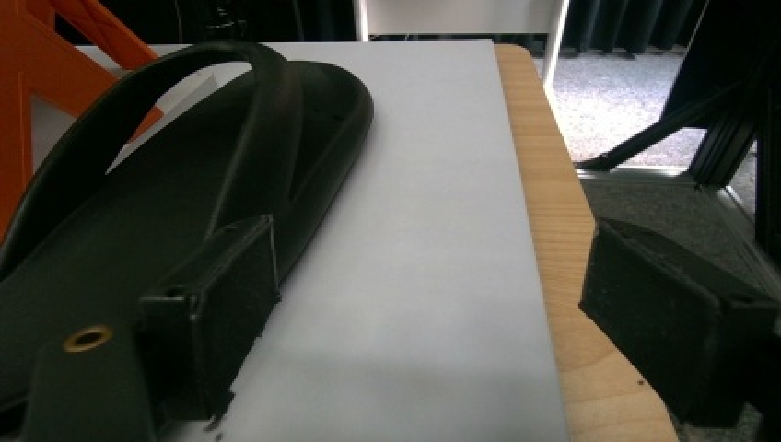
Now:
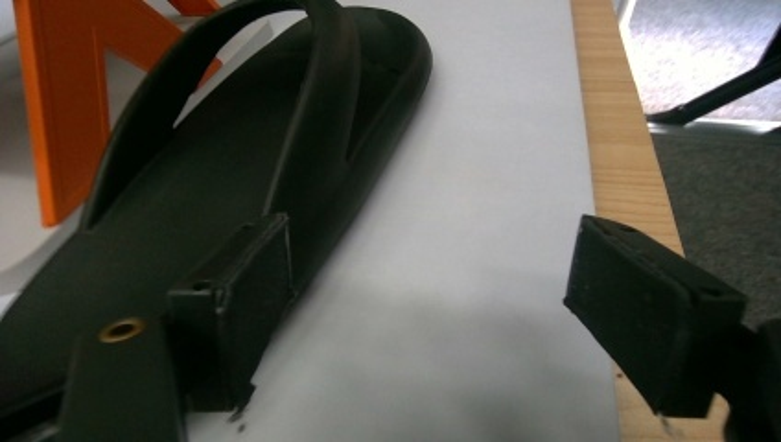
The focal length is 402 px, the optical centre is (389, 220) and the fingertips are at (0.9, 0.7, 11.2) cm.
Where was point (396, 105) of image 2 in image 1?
[340, 149]
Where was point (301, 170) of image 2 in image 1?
[242, 209]
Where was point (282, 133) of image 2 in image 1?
[224, 177]
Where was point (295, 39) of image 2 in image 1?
[238, 89]
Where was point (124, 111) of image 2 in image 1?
[50, 154]
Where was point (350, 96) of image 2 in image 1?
[293, 138]
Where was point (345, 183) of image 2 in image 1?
[289, 222]
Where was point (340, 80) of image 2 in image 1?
[282, 123]
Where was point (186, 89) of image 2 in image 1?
[122, 136]
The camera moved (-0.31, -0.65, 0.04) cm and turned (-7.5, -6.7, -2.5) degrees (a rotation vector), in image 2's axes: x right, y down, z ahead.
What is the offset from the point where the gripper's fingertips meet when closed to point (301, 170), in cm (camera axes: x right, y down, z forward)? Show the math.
Same point in image 1: (242, 209)
Lens distortion: small
Without the rotation = (242, 209) rotated by (7.5, 6.7, 2.5) degrees = (294, 152)
Disparity in y = 152 - 170 = -18 px
Pixels from centre = 152 - 220 = -68 px
Depth = (focal length · move down - pixels from centre · move ahead) / disparity = (402 · (-0.65) - (-68) · 0.04) / (-18) = (-261.3 - (-2.72)) / (-18) = -258.58 / (-18) = 14.4 cm
Right of the camera = (x - centre x) · depth / focal length = (301 - 389) · 14.4 / 402 = -3.2 cm
Down from the camera = (y - centre y) · depth / focal length = (170 - 220) · 14.4 / 402 = -1.8 cm
Offset = (right, down, depth) - fingertips = (-3.2, -1.8, 14.4) - (0.9, 0.7, 11.2) = (-4.1, -2.5, 3.2) cm
Would the fingertips close on that exact spot? no
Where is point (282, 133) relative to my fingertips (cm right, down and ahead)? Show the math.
Same point in image 1: (224, 177)
Lens distortion: small
Without the rotation = (224, 177) rotated by (7.5, 6.7, 2.5) degrees = (277, 119)
Disparity in y = 119 - 133 = -14 px
Pixels from centre = 119 - 220 = -101 px
Depth = (focal length · move down - pixels from centre · move ahead) / disparity = (402 · (-0.65) - (-101) · 0.04) / (-14) = (-261.3 - (-4.04)) / (-14) = -257.26 / (-14) = 18.4 cm
Right of the camera = (x - centre x) · depth / focal length = (282 - 389) · 18.4 / 402 = -4.9 cm
Down from the camera = (y - centre y) · depth / focal length = (133 - 220) · 18.4 / 402 = -4.0 cm
Offset = (right, down, depth) - fingertips = (-4.9, -4.0, 18.4) - (0.9, 0.7, 11.2) = (-5.8, -4.7, 7.2) cm
Would the fingertips close on that exact spot? no
